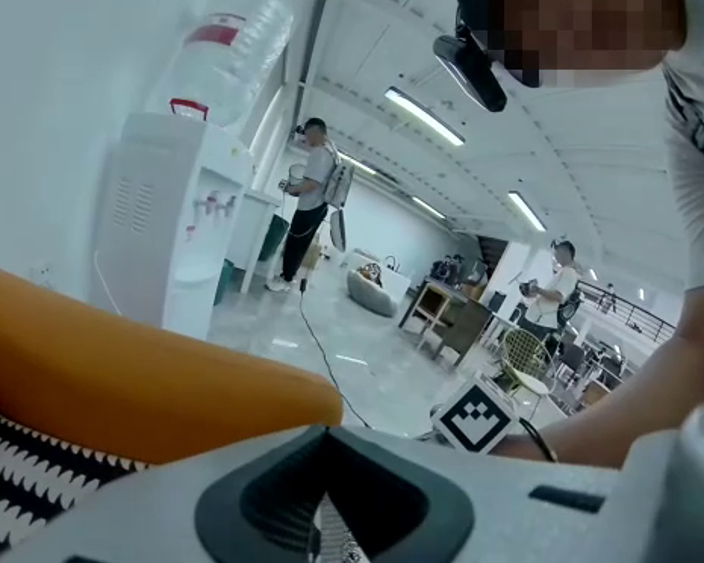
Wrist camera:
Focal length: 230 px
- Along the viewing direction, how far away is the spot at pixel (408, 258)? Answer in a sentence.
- Along the camera's viewing axis, the spot at pixel (408, 258) is 5.53 m out.
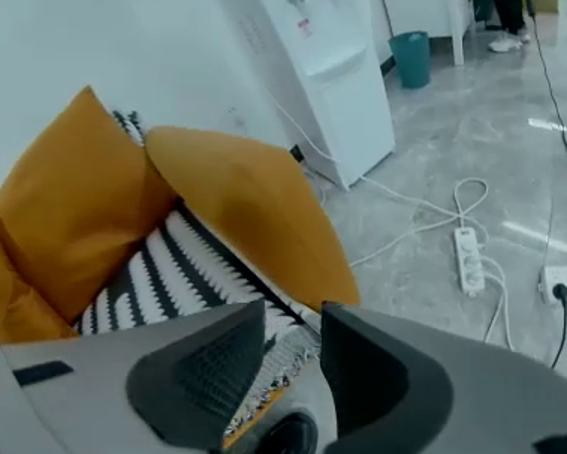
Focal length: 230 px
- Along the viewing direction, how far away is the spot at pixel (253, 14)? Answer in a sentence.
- Along the camera's viewing axis, the spot at pixel (253, 14) is 0.43 m out.
